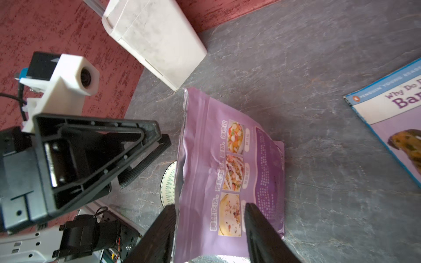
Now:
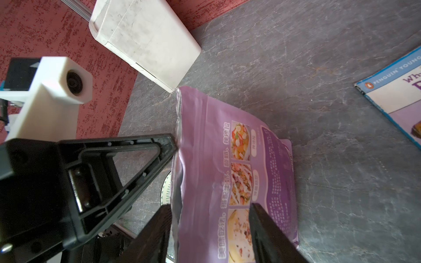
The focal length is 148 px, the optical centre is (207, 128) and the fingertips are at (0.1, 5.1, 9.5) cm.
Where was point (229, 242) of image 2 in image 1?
[220, 219]
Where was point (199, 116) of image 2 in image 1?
[202, 113]
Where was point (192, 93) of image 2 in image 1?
[197, 93]
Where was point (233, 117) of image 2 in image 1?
[231, 116]
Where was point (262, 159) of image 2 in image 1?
[254, 154]
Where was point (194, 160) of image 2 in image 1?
[195, 148]
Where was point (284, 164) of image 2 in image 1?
[274, 161]
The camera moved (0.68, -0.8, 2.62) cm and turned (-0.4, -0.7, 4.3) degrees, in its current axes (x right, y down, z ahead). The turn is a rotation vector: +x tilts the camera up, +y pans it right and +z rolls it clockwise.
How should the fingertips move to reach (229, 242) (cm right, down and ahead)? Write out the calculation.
Match in image 1: (220, 219)
Lens distortion: small
Without the rotation = (220, 219) rotated by (0.4, 0.7, -4.3) degrees = (228, 216)
Parallax in y = 216 - 242 = -26 px
Pixels from centre = 216 - 128 = 88 px
Depth = (focal length · move down - pixels from centre · move ahead) / parallax = (148 · (-0.8) - 88 · 2.62) / (-26) = (-118.4 - 230.56) / (-26) = -348.96 / (-26) = 13.4 cm
Right of the camera ≈ 1.9 cm
Down from the camera ≈ 9.7 cm
From the fingertips = (right, down, depth) - fingertips = (1.9, 9.7, 13.4) - (0.1, 5.1, 9.5) = (1.8, 4.6, 3.9) cm
Between the fingers? no
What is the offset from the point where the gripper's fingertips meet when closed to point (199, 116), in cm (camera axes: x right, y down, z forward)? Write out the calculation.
Match in image 1: (202, 113)
Lens distortion: small
Without the rotation = (202, 113) rotated by (0.4, 0.7, -4.3) degrees = (203, 112)
Parallax in x = 203 - 199 = 4 px, too small to triangulate
Estimated depth ≈ 13.8 cm
Right of the camera = (x - centre x) · depth / focal length = (199 - 207) · 13.8 / 148 = -0.7 cm
Down from the camera = (y - centre y) · depth / focal length = (116 - 128) · 13.8 / 148 = -1.1 cm
From the fingertips = (right, down, depth) - fingertips = (-0.7, -1.1, 13.8) - (0.1, 5.1, 9.5) = (-0.8, -6.2, 4.3) cm
Between the fingers? no
